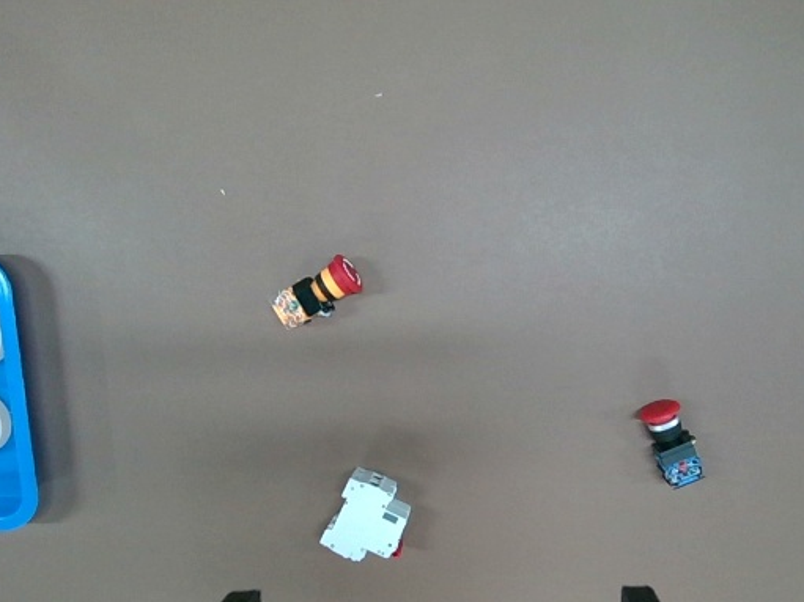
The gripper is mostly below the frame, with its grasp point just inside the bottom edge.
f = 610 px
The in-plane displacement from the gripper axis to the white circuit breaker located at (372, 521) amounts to 8.8 cm left and 11.9 cm down.
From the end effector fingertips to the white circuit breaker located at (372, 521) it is 41.9 cm.
